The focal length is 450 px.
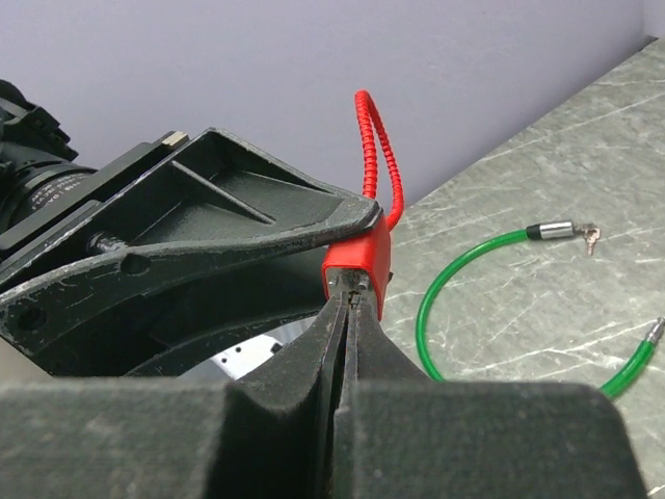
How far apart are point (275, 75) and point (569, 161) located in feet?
1.452

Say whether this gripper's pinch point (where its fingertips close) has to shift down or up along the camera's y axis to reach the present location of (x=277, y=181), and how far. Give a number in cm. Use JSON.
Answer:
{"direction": "up", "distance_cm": 4.4}

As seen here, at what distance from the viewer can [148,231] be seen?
0.563 feet

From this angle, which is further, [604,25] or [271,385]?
[604,25]

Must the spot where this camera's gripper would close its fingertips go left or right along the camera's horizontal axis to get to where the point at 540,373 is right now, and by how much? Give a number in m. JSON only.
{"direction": "right", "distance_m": 0.228}

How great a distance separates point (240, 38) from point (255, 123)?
0.110m

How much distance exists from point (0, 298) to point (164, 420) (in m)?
0.134

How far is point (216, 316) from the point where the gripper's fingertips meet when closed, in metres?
0.062

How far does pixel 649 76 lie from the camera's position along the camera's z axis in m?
0.662

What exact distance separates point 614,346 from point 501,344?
122 millimetres

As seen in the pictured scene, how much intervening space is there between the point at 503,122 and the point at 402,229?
0.260 metres

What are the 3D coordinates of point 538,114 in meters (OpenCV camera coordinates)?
(0.367, -0.239, 0.770)

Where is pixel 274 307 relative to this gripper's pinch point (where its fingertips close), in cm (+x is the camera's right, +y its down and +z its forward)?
(-2.8, 0.5, 3.0)

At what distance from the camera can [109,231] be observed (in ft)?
0.531

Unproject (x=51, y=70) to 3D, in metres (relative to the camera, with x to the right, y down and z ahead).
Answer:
(-0.318, -0.204, 0.533)

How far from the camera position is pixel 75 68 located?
539 mm

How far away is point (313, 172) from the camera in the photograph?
70.8cm

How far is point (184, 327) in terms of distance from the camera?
182mm

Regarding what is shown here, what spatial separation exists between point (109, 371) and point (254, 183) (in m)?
0.090

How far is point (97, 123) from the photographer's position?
579mm

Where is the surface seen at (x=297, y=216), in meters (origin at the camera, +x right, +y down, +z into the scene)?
(-0.012, -0.012, 0.161)

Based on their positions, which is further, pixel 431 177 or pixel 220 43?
pixel 431 177

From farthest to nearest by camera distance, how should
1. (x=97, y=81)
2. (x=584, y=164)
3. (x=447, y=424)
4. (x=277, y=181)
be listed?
(x=584, y=164), (x=97, y=81), (x=277, y=181), (x=447, y=424)

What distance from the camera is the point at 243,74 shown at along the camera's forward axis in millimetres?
594

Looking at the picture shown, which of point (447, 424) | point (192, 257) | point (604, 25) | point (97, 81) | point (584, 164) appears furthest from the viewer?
point (604, 25)

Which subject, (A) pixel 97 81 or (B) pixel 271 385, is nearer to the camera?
(B) pixel 271 385

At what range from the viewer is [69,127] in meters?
0.573
